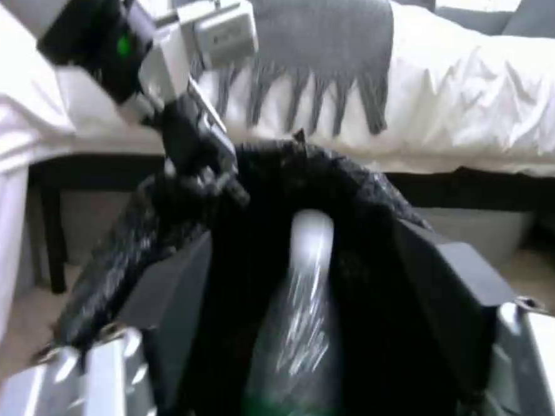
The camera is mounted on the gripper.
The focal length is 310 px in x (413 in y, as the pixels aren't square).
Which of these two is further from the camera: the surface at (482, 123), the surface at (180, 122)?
the surface at (482, 123)

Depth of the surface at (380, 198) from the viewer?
23.6 cm

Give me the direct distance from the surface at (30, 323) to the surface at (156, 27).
60.9 cm

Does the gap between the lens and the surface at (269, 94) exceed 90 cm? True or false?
false

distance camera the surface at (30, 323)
58.5 cm

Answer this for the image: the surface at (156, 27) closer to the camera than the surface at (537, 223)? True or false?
true

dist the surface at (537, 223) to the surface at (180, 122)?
164.2 cm

